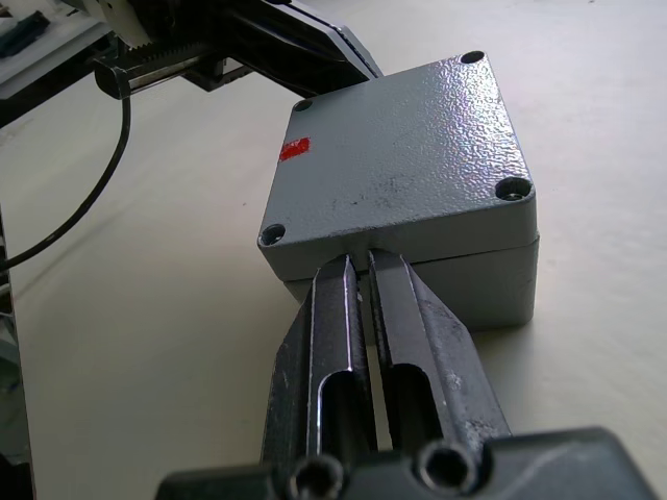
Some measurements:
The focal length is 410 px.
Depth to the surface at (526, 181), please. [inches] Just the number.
3.6
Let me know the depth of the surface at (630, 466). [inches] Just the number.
1.8
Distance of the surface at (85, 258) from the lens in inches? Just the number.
10.6
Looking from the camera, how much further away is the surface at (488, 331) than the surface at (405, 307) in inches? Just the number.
2.2
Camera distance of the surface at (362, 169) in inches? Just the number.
4.6
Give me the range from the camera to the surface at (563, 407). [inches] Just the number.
4.6
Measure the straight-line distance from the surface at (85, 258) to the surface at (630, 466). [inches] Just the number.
11.8
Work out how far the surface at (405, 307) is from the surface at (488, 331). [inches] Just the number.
2.7
